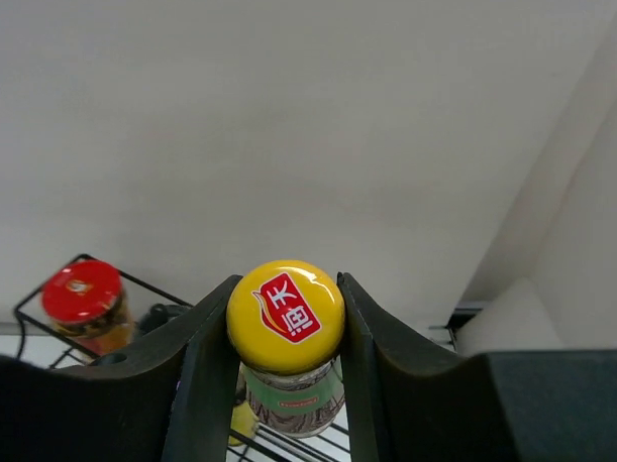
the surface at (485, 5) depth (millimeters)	334
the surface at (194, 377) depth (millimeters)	77
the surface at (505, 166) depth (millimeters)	454
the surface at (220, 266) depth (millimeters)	558
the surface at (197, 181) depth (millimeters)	454
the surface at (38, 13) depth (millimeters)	329
